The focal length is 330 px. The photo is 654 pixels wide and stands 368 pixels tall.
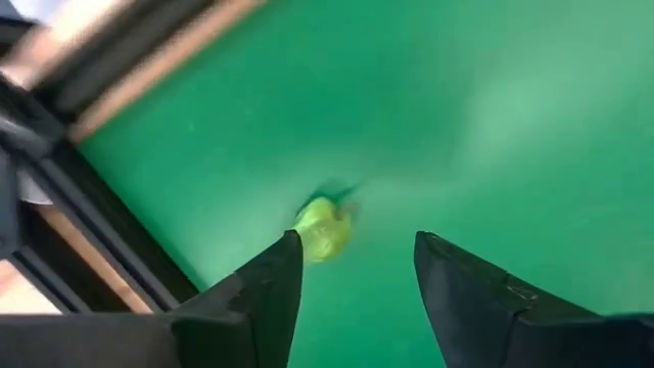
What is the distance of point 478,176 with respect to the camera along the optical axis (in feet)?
0.586

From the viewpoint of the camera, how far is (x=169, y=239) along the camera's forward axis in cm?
20.8

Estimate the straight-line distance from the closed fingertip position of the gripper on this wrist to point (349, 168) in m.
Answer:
0.079

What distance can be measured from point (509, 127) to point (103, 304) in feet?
0.874

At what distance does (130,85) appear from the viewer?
17.1 cm

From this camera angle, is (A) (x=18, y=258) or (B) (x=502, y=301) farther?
(A) (x=18, y=258)

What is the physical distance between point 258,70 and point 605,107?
6.87 inches

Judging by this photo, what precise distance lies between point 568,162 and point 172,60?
0.212m

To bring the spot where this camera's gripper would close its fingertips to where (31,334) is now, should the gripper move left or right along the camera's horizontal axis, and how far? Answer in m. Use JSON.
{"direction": "left", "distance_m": 0.042}

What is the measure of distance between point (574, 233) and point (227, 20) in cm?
21.8

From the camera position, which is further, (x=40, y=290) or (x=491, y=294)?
(x=40, y=290)

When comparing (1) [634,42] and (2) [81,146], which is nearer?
(1) [634,42]

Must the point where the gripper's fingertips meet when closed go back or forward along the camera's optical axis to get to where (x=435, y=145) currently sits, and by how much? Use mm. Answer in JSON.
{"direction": "forward", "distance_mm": 65}

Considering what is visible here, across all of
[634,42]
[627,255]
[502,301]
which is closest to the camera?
[502,301]

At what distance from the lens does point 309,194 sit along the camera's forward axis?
191 millimetres

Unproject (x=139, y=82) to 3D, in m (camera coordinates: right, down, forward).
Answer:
(-0.100, -0.055, 0.171)

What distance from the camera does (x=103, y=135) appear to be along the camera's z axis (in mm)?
188

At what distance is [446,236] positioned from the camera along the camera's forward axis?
19.2cm

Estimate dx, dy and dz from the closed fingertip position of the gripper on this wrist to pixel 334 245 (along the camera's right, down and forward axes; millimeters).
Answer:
(-8, 13, 75)

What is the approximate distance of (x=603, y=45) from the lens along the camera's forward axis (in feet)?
0.502

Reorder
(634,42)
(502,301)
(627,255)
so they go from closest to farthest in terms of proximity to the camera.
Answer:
1. (502,301)
2. (634,42)
3. (627,255)

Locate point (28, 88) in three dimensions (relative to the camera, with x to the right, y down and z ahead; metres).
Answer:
(-0.145, -0.048, 0.158)

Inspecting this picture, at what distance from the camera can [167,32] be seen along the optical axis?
6.01 inches

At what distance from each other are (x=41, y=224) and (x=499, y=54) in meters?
0.273

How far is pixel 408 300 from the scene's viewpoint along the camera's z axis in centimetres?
20.9

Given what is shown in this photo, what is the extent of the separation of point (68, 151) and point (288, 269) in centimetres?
17.0

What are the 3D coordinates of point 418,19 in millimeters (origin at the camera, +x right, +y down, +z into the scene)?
(42, -79, 156)
